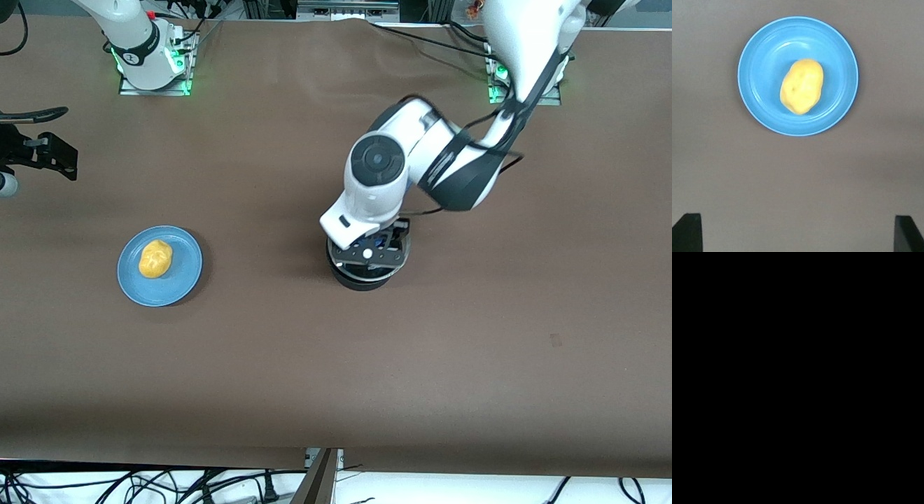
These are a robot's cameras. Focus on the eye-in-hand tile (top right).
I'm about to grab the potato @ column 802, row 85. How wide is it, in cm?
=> 6.5cm.
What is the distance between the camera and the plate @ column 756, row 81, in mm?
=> 555mm.
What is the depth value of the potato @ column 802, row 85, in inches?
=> 20.3in.
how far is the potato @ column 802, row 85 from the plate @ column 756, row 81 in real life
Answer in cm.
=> 9.1cm.
